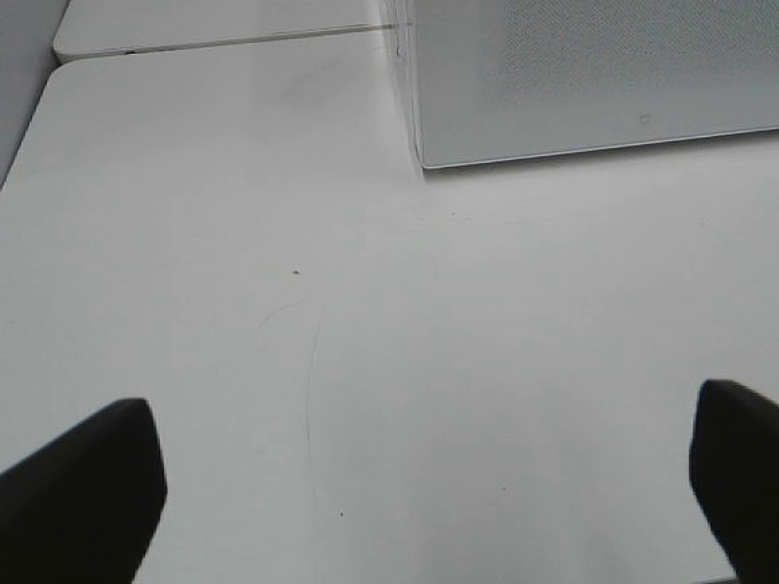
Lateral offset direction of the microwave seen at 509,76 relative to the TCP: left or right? Right.
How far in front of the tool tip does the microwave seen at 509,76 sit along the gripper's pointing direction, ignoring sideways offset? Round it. 15 in.
